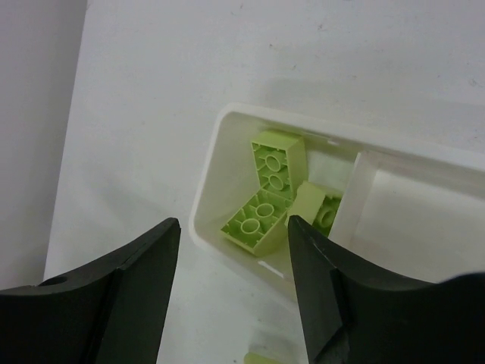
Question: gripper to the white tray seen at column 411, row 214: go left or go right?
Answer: right

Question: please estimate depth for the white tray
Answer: around 17.1 cm

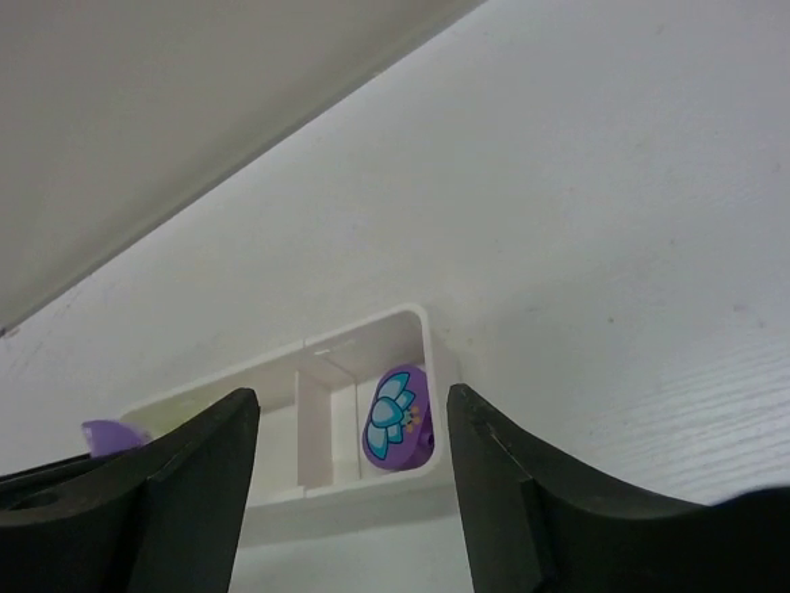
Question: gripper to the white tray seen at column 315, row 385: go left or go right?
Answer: left

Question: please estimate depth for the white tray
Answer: around 37.5 cm

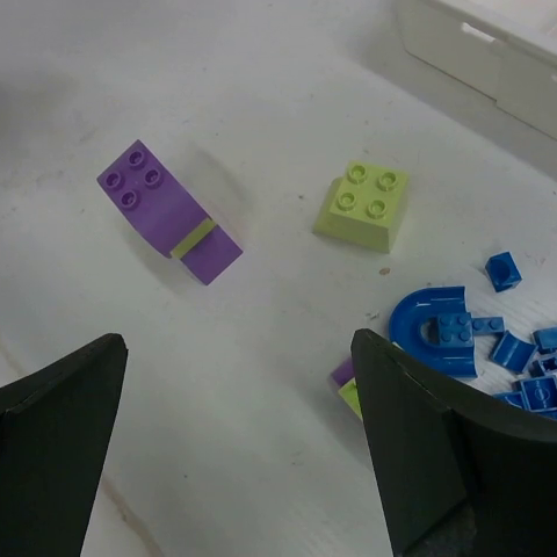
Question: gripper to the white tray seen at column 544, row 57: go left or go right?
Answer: right

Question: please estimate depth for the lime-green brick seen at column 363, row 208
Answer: around 23.2 cm

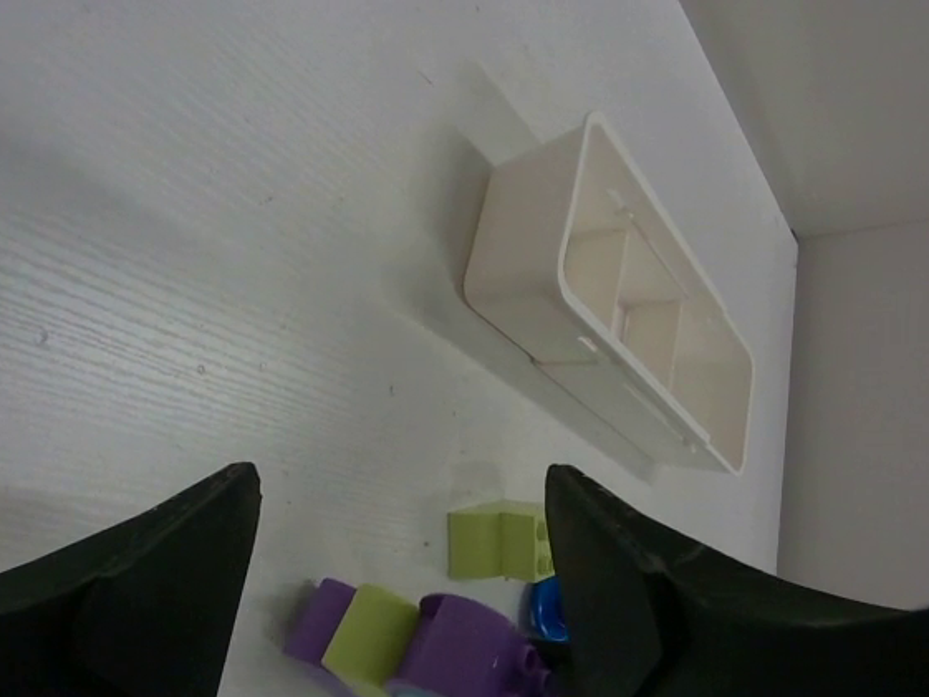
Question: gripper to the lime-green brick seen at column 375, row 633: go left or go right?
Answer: left

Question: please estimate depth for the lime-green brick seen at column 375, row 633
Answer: around 21.4 cm

